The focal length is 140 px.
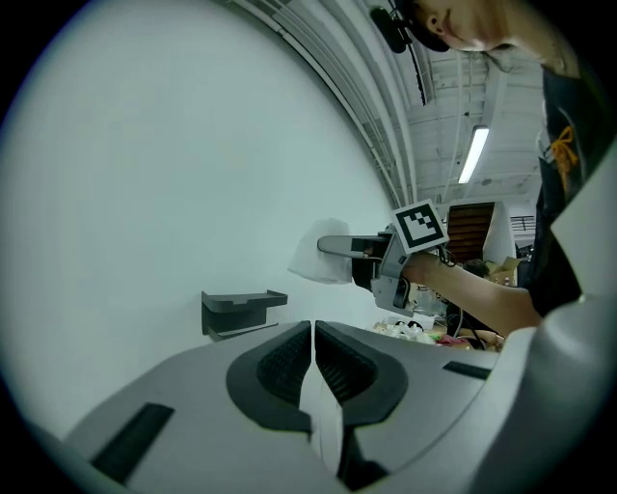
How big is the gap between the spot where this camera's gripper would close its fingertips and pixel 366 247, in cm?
13.7

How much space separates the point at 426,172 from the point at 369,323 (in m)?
2.894

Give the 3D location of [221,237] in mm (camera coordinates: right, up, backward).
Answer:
(-208, 23, -304)

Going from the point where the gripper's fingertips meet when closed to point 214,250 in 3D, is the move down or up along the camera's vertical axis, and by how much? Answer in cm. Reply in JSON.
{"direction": "up", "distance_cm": 4.8}

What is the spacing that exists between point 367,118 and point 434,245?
1.735m

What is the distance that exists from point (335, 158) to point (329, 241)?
815 mm

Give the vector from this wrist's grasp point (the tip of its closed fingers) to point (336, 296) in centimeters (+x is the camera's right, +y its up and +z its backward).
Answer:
(12.2, -19.4, -60.1)

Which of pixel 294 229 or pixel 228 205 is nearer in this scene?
pixel 228 205

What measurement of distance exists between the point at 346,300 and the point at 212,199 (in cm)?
78.7

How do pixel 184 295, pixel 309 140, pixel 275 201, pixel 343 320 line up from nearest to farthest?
1. pixel 184 295
2. pixel 275 201
3. pixel 309 140
4. pixel 343 320

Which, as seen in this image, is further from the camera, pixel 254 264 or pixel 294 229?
pixel 294 229

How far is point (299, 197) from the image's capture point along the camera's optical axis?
1.738ft

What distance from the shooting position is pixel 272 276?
0.415 metres

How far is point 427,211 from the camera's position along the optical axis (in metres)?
0.165

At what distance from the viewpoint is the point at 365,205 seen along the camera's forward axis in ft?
4.083

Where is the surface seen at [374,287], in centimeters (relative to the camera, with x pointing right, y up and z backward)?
(9.7, -6.0, -20.9)

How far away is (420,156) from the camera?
6.120ft

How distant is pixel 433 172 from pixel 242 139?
3.286 m

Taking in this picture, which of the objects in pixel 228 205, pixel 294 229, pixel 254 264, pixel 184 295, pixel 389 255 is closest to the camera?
pixel 389 255

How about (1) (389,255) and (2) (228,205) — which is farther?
(2) (228,205)

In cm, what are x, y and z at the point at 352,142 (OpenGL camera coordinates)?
(38.2, 98.6, -115.8)

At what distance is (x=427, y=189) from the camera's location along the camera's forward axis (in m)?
2.672

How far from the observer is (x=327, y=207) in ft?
2.269

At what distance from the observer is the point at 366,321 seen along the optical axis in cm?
110.2

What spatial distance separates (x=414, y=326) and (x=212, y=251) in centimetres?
152.2

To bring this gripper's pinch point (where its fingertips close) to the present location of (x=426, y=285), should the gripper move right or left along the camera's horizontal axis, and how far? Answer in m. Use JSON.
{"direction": "right", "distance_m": 0.170}

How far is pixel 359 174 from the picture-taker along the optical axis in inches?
46.37
